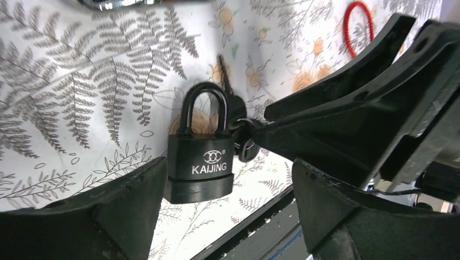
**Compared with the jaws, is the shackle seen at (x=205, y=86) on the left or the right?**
Left

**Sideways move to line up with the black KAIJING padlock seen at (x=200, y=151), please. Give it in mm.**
Left: 20 mm

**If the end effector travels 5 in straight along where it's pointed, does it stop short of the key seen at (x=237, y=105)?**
No

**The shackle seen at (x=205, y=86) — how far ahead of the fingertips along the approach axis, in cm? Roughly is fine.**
6 cm

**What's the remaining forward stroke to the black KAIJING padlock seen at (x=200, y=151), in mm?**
14 mm

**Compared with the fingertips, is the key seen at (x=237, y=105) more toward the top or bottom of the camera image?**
Top

